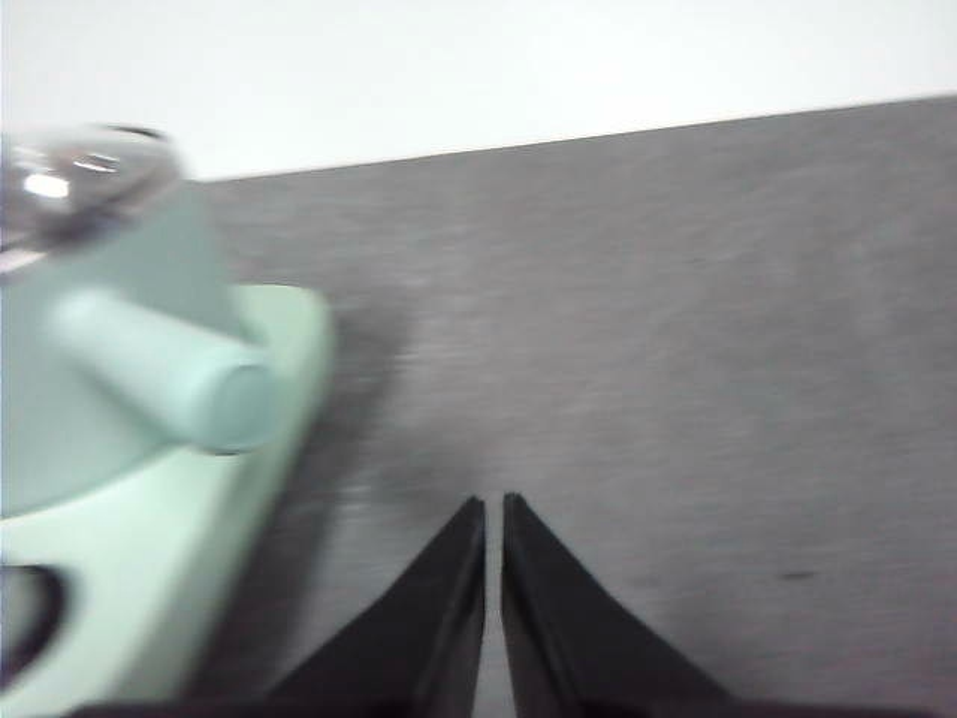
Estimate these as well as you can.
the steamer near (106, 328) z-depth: 8 inches
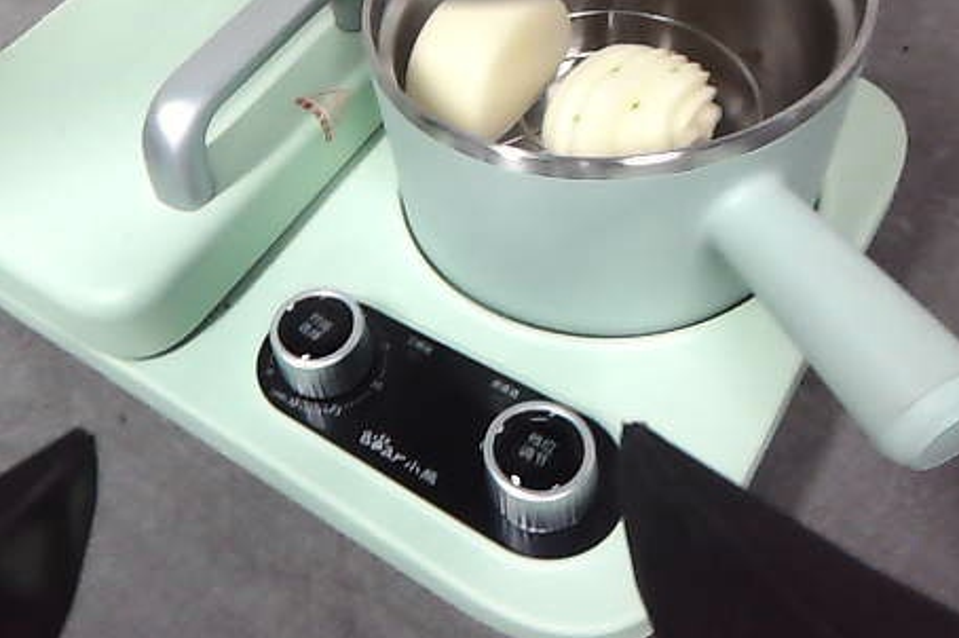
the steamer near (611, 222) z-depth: 11 inches
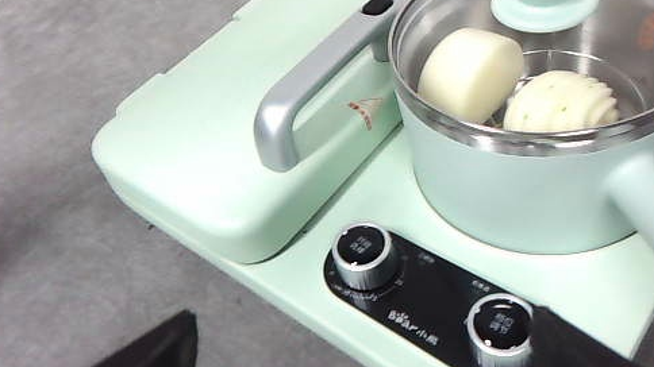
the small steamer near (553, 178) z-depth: 11 inches
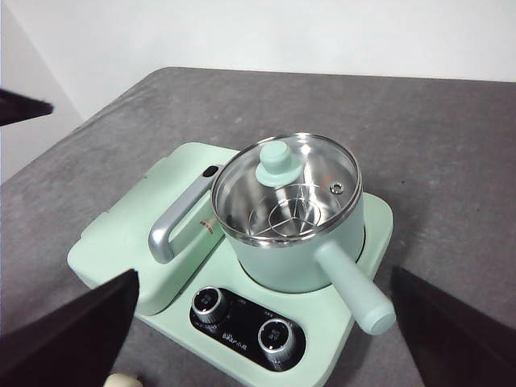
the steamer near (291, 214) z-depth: 15 inches
